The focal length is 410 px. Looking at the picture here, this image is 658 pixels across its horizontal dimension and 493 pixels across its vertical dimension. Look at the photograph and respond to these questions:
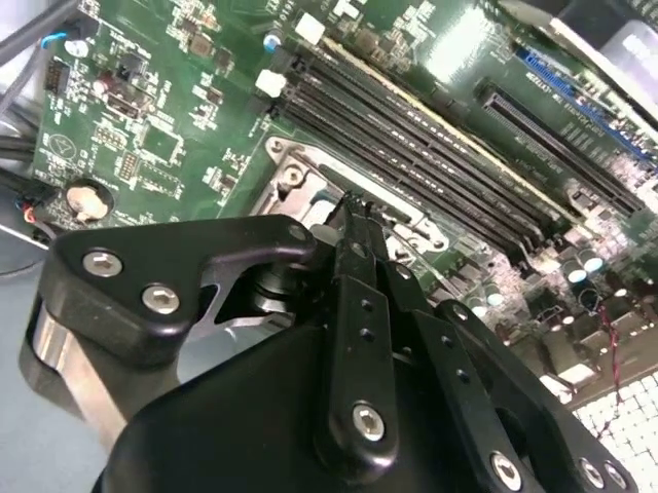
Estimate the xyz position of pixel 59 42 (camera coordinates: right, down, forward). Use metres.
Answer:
(-0.107, -0.081, 0.161)

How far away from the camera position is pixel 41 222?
0.198 m

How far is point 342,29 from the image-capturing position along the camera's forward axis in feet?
0.492

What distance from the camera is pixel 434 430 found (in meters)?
0.075

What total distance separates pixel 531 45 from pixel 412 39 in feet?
0.148

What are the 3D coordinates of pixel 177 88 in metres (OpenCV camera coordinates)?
(-0.062, -0.065, 0.169)

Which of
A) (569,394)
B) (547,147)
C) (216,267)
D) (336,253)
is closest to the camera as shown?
(216,267)

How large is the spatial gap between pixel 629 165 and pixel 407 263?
106 mm

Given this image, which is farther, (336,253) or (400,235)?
(400,235)

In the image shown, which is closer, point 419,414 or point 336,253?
point 419,414

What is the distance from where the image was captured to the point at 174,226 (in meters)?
0.088

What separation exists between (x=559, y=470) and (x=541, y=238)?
0.136 meters

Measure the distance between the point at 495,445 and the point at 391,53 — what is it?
0.137 m

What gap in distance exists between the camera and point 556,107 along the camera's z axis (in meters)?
0.161

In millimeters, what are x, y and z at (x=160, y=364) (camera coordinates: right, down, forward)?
(-29, 21, 70)

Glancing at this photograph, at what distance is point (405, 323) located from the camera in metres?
0.101

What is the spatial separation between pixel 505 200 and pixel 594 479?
12.9 centimetres

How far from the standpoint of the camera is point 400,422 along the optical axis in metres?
0.074

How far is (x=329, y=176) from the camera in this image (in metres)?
0.186

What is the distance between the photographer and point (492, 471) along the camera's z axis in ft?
0.205

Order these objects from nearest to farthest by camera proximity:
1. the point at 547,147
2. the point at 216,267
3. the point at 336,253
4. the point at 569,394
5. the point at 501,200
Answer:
the point at 216,267 < the point at 336,253 < the point at 547,147 < the point at 501,200 < the point at 569,394

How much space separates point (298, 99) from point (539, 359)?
0.192m
